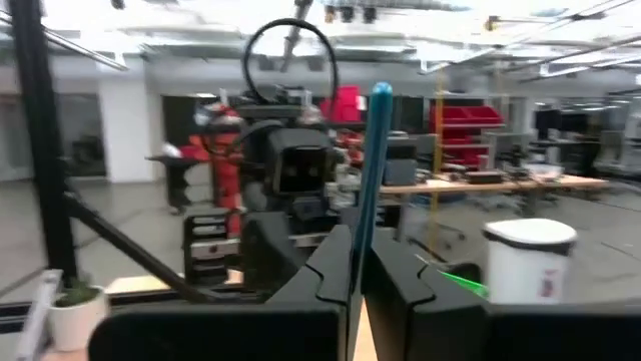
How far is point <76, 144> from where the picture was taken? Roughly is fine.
4.9 metres
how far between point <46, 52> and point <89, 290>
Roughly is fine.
0.4 metres
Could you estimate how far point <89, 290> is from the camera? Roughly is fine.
0.5 metres
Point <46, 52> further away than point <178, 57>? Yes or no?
no
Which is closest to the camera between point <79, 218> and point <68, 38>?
point <79, 218>
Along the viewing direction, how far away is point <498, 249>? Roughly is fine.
1.8 metres
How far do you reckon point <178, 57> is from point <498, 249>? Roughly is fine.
5.0 metres
